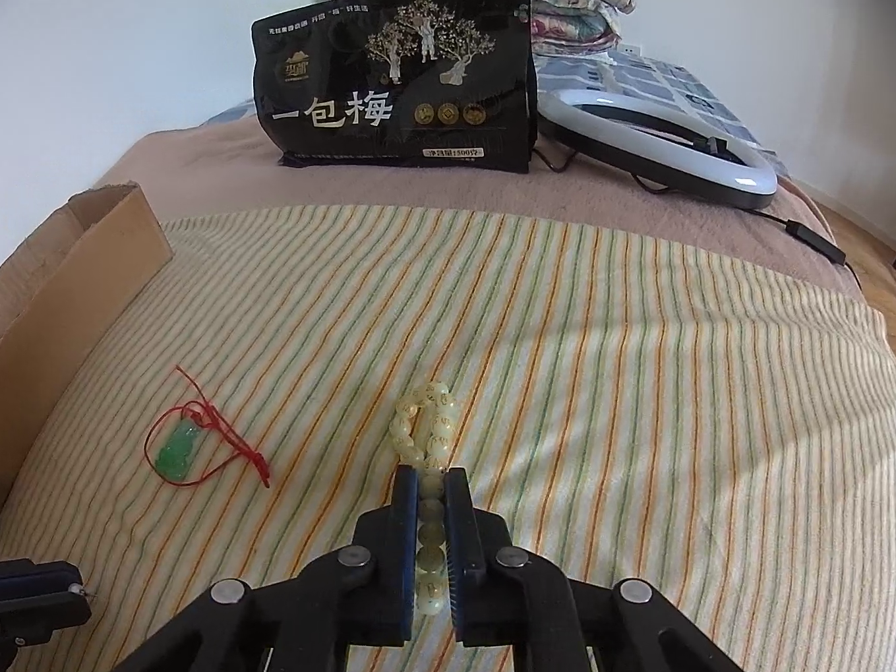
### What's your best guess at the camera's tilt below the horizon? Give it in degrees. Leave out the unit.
49

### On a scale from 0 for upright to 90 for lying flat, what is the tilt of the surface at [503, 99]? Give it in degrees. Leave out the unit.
11

